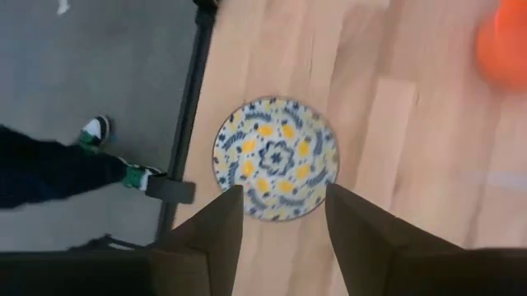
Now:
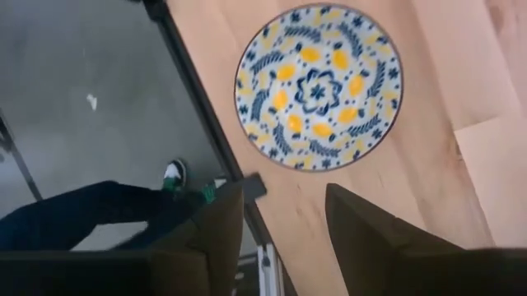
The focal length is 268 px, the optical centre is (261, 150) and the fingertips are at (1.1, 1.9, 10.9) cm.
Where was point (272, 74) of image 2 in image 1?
[255, 125]
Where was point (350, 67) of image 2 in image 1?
[306, 157]
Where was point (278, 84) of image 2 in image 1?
[255, 135]
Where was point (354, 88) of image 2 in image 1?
[300, 172]
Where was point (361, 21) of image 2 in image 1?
[330, 138]
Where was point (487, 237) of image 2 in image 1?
out of view
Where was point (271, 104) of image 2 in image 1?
[240, 145]
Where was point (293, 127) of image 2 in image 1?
[245, 170]
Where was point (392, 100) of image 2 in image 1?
[318, 197]
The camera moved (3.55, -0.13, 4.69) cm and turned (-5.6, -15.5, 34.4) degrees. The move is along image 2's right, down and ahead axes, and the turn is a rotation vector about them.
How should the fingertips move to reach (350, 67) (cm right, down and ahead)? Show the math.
In image 1: (306, 157)
Lens distortion: small
Corrected for the turn = (306, 157) rotated by (5.6, 15.5, -34.4) degrees = (370, 80)
Disparity in x = 370 - 350 = 20 px
Pixels from centre = 370 - 261 = 109 px
Depth = (focal length * move right - pixels from centre * move ahead) / disparity = (268 * 3.55 - 109 * 4.69) / 20 = (951.4 - 511.21) / 20 = 440.19 / 20 = 22.0 cm
Right of the camera = (x - centre x) * depth / focal length = (350 - 261) * 22.0 / 268 = 7.3 cm
Down from the camera = (y - centre y) * depth / focal length = (67 - 150) * 22.0 / 268 = -6.8 cm
Offset = (right, down, depth) - fingertips = (7.3, -6.8, 22.0) - (1.1, 1.9, 10.9) = (6.2, -8.7, 11.1) cm
Is that point where the fingertips would close? no
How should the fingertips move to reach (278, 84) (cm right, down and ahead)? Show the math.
In image 1: (255, 135)
Lens distortion: small
Corrected for the turn = (255, 135) rotated by (5.6, 15.5, -34.4) degrees = (309, 94)
Disparity in x = 309 - 278 = 31 px
Pixels from centre = 309 - 261 = 48 px
Depth = (focal length * move right - pixels from centre * move ahead) / disparity = (268 * 3.55 - 48 * 4.69) / 31 = (951.4 - 225.12) / 31 = 726.28 / 31 = 23.4 cm
Right of the camera = (x - centre x) * depth / focal length = (278 - 261) * 23.4 / 268 = 1.5 cm
Down from the camera = (y - centre y) * depth / focal length = (84 - 150) * 23.4 / 268 = -5.8 cm
Offset = (right, down, depth) - fingertips = (1.5, -5.8, 23.4) - (1.1, 1.9, 10.9) = (0.4, -7.7, 12.5) cm
Is that point where the fingertips would close? no
